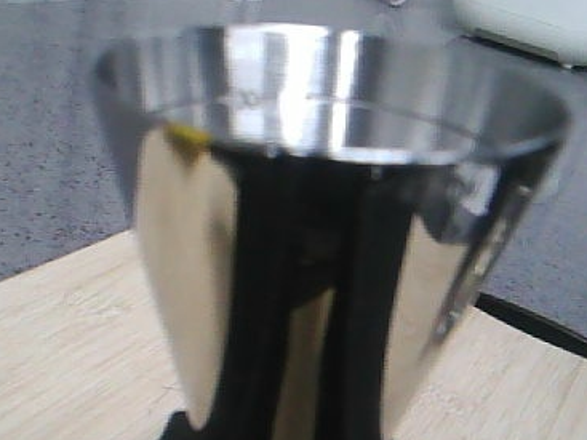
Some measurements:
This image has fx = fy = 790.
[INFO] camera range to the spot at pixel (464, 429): 22.9 cm
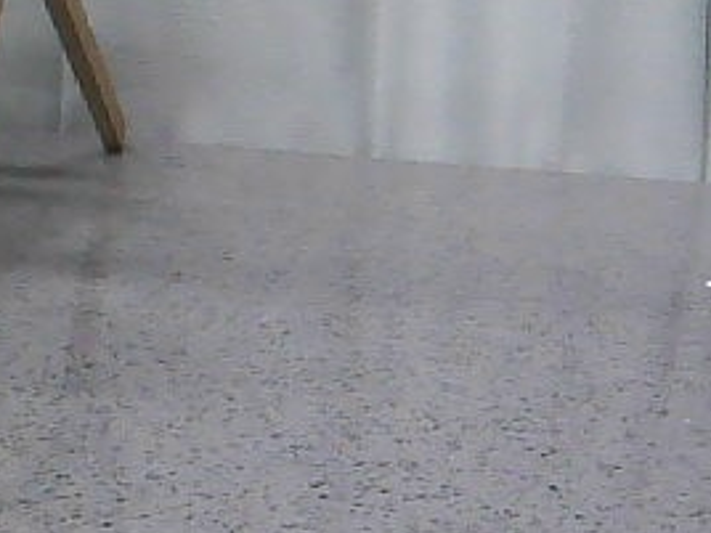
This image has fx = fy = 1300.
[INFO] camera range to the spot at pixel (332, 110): 77.6 cm
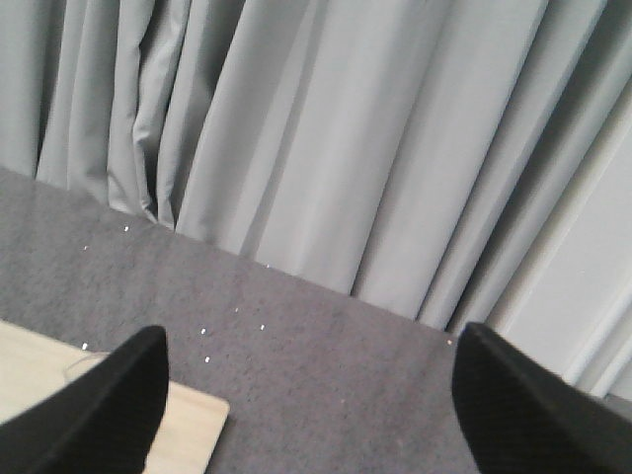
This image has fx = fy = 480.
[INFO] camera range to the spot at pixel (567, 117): 64.0 cm
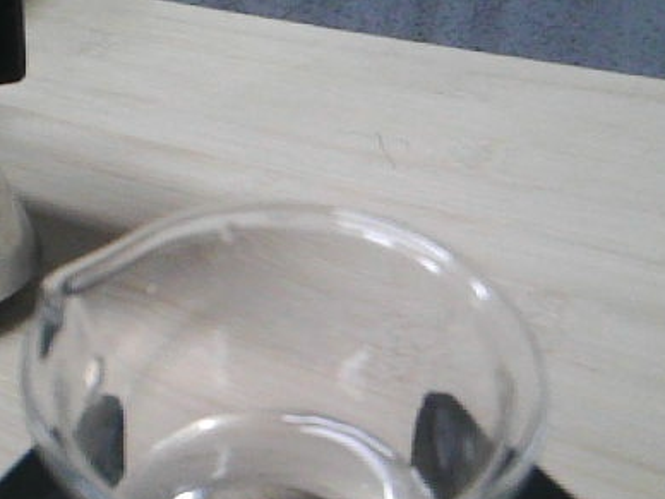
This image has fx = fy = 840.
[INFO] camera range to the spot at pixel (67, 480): 8.9 cm
